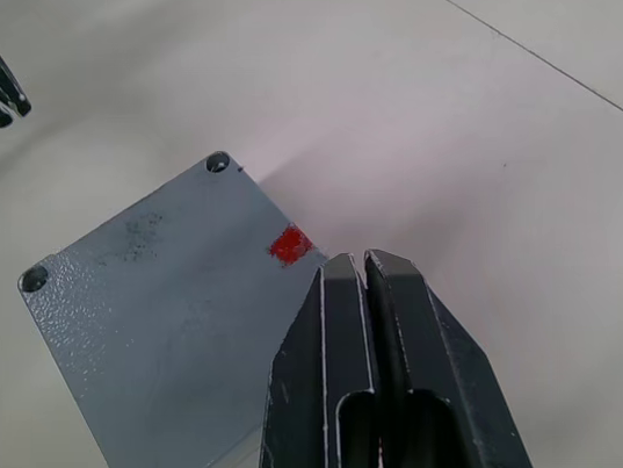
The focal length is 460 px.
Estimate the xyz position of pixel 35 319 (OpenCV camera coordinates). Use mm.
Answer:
(-72, 22, 120)

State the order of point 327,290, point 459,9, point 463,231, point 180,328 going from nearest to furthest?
point 327,290 → point 180,328 → point 463,231 → point 459,9

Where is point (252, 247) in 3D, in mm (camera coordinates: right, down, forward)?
(-16, 4, 121)

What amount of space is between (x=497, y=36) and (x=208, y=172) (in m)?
0.159

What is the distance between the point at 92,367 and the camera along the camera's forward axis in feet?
0.359

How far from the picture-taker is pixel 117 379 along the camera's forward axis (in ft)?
0.356

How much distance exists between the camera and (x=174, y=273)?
0.120 m

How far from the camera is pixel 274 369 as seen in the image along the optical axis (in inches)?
2.58

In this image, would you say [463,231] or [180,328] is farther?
[463,231]

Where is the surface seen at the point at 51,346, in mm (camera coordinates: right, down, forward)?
(-65, 28, 115)

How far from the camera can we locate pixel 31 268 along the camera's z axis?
0.128 m

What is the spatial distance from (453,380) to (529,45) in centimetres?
19.9

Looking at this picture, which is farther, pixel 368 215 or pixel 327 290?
pixel 368 215

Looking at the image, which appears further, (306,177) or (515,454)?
(306,177)

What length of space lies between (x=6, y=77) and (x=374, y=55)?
150 mm

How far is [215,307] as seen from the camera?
0.114 metres

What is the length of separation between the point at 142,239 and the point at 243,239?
0.095 ft

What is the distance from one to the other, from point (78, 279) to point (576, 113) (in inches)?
7.60

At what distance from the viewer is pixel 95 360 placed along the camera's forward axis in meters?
0.110

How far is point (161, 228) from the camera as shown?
0.129m

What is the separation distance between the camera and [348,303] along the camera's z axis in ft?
0.241

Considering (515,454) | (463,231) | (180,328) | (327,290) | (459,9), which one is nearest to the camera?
(515,454)

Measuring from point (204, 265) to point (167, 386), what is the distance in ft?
0.103
